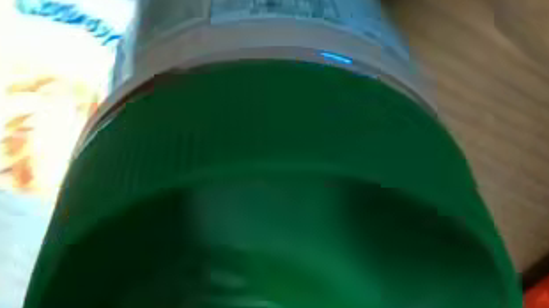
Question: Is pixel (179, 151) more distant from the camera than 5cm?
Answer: Yep.

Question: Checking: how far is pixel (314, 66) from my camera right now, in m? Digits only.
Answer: 0.078

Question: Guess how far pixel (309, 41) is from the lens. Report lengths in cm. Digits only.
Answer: 8.4

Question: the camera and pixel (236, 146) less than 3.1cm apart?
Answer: Nope.

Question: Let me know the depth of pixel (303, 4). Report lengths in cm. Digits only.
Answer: 9.4

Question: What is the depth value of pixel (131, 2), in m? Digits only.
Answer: 0.146

